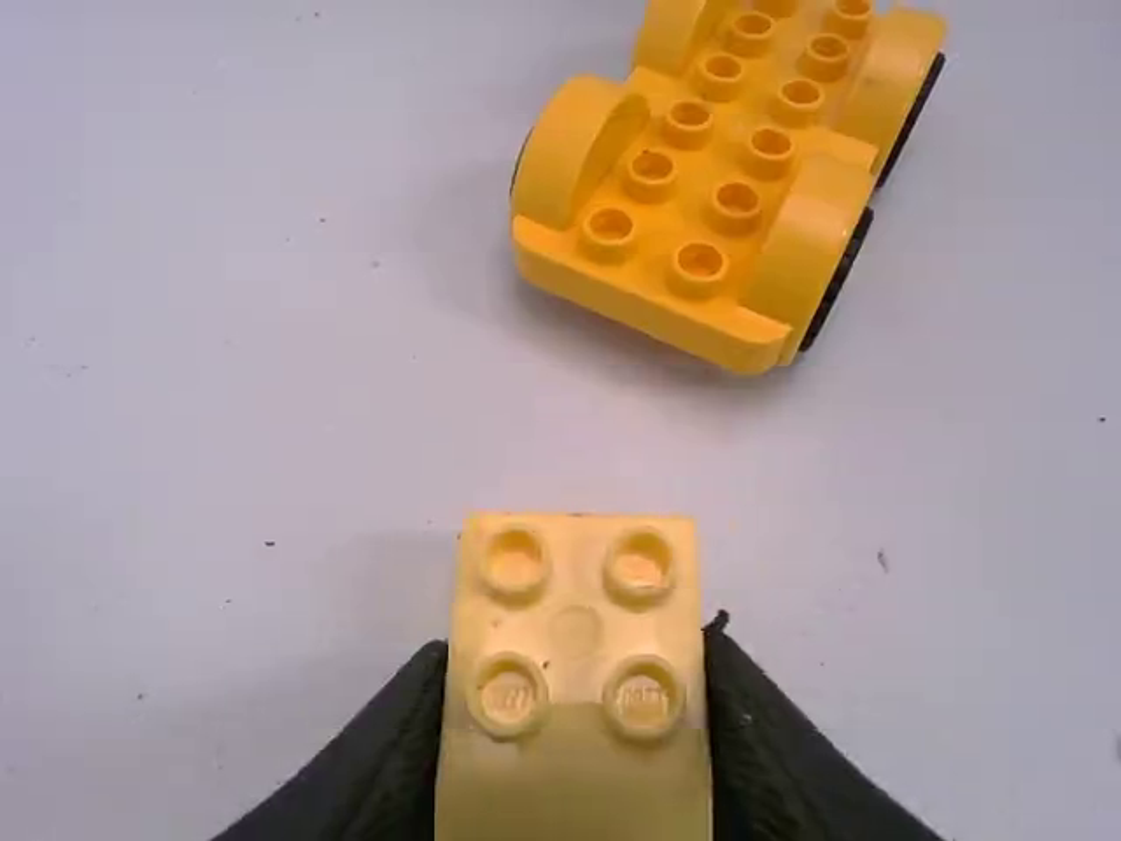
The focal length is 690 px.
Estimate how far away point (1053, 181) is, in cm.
15.3
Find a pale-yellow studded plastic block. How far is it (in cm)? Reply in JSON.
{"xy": [573, 740], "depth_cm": 8.1}
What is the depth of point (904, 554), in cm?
11.2
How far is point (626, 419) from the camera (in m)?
0.123
